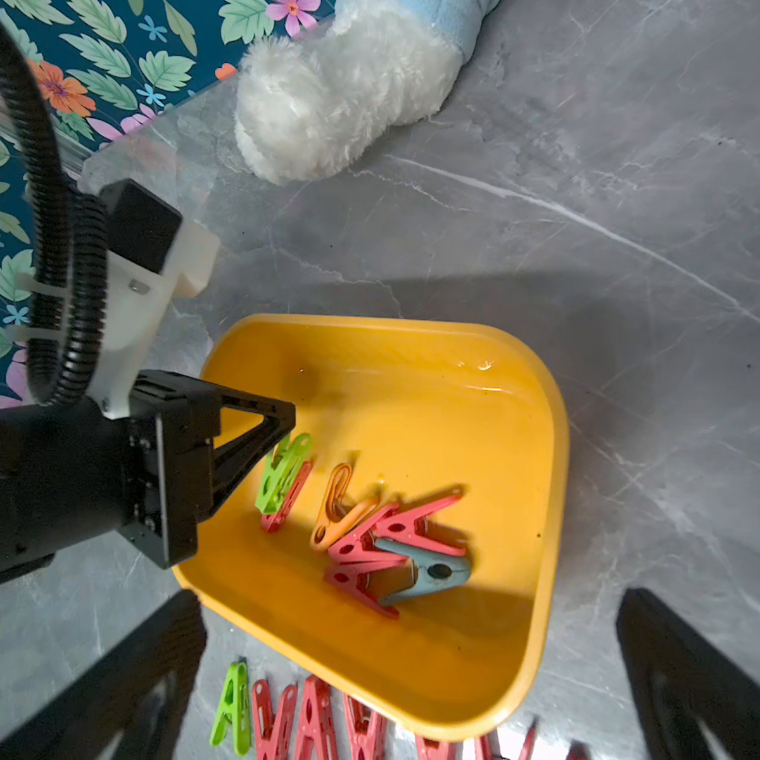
If this photo were rotated 180 degrees, which would then sit nearer the top edge, the green clothespin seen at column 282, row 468 or the red peg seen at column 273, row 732?
The red peg

If the left side of the image is trimmed away right up to the gripper, is the green clothespin removed?
Yes

A scanner reads this picture one horizontal line at a time, beginning with the top line. Which of the red peg or the green clothespin does it reach first?
The green clothespin

